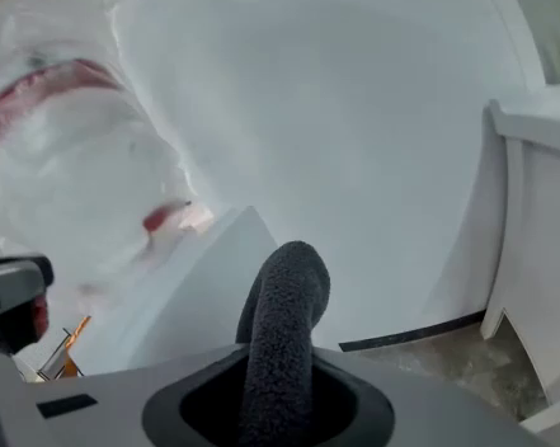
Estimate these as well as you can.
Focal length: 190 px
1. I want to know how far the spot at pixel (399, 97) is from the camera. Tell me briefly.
Somewhere near 12.6 in.
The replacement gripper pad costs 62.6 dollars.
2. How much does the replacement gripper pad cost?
The replacement gripper pad costs 62.6 dollars.
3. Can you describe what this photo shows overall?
The view looks past a dark, rounded object in the lower middle toward a large pale wall or panel. A shiny, see-through wrapping with white and red areas is at the upper left, and a white piece of furniture stands on the right. A patch of grey-brown floor shows at the lower right.
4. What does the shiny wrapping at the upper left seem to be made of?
It seems to be made of clear plastic.
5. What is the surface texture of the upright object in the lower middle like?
It looks fuzzy or finely bumpy, a bit like fleece or foam.
